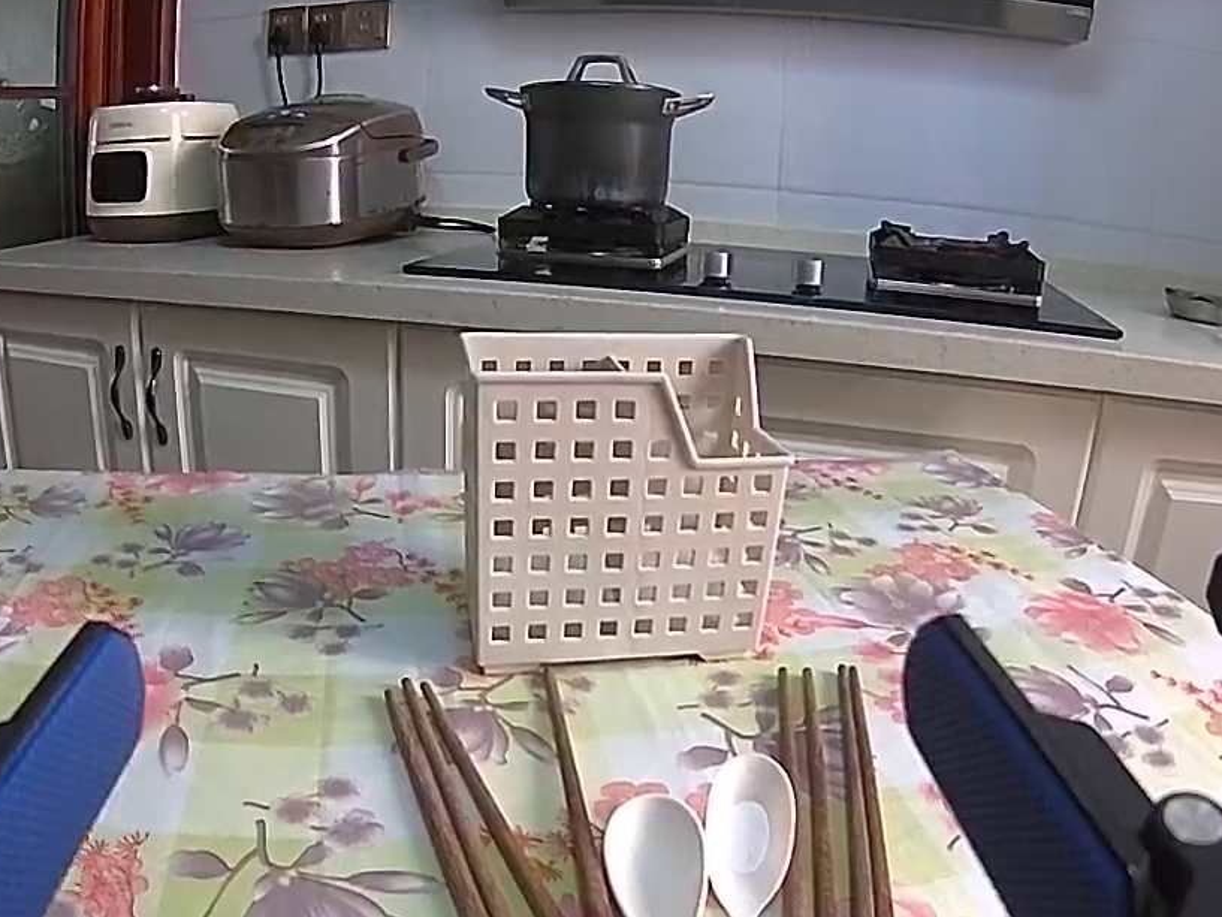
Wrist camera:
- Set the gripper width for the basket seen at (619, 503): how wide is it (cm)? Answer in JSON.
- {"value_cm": 14.8}
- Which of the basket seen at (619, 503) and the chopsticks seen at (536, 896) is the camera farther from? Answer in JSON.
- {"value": "basket"}
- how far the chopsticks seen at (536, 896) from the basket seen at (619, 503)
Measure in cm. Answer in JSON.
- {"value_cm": 17.9}
